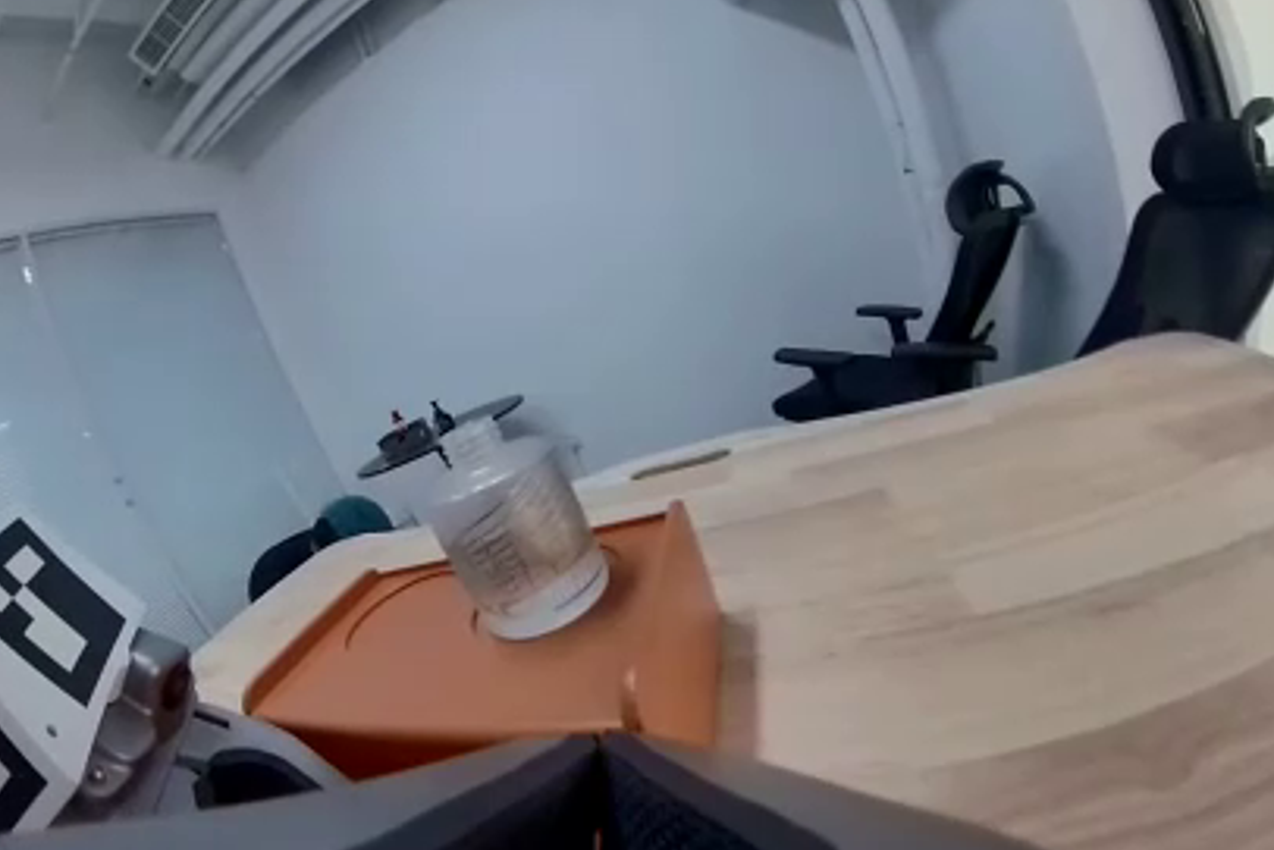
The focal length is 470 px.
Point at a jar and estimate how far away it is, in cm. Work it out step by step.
Position in the image: (509, 519)
Edges: (450, 560), (575, 496)
Size in the image = sqrt((575 - 450)^2 + (560 - 496)^2) = 140 px
Actual size: about 6.2 cm
Distance = focal length * actual size / size in the image = 470 * 6.2 / 140 = 20.8 cm
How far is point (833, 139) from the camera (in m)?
1.470
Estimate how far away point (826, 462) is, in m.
0.414
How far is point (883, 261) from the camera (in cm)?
162.5
